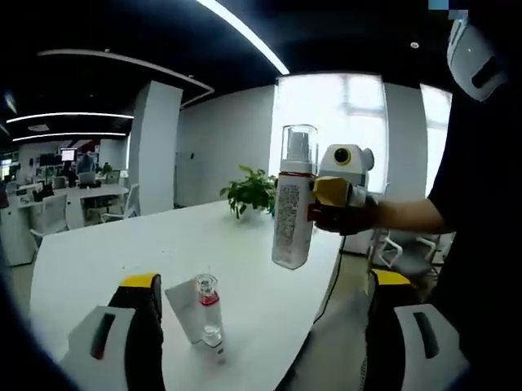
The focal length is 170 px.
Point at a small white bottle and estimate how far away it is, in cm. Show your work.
Position in the image: (294, 197)
Edges: (276, 195), (312, 198)
Size in the image = √((312 − 276)² + (198 − 195)²) = 36 px
Real size ≈ 3.1 cm
Distance = focal length × real size / size in the image = 170 × 3.1 / 36 = 14.6 cm
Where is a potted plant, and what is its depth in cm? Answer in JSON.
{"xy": [253, 193], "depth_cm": 105.4}
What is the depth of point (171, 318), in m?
0.30
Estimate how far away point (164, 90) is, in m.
2.25
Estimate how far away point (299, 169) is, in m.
0.13
